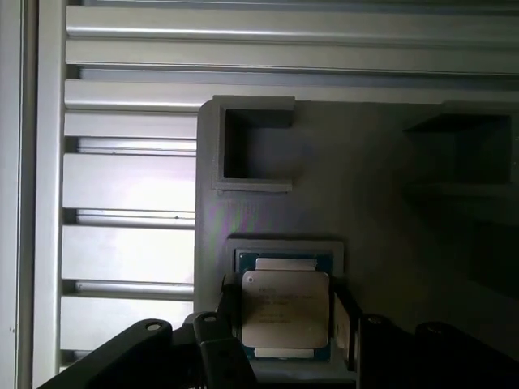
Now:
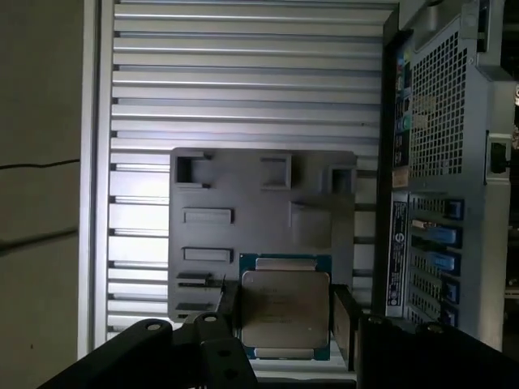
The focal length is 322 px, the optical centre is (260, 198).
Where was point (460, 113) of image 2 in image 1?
out of view
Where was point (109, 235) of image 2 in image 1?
[63, 293]
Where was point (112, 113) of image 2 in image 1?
[67, 27]
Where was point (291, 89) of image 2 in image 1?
out of view
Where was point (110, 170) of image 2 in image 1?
[65, 151]
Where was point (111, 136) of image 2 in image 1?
[66, 77]
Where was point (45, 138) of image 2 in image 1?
hidden
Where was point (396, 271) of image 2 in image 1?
out of view
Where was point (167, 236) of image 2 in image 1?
[191, 295]
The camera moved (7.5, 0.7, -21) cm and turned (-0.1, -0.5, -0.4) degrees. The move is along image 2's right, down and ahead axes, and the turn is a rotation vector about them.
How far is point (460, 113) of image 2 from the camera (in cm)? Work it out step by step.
Same point in image 1: out of view, so can't triangulate
Estimated depth ≈ 23.6 cm
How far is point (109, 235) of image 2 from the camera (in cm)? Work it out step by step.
Same point in image 1: (63, 293)
Lens distortion: small
With the camera's turn undone = (63, 293) rotated by (0.1, 0.5, 0.4) degrees = (66, 291)
Shift in y = 291 - 235 = 56 px
Pixels from centre = 291 - 198 = 93 px
Depth = (focal length · move down - pixels from centre · move ahead) / shift = (322 · 0.7 - 93 · (-21)) / 56 = (225.4 - (-1953)) / 56 = 2178.4 / 56 = 38.9 cm
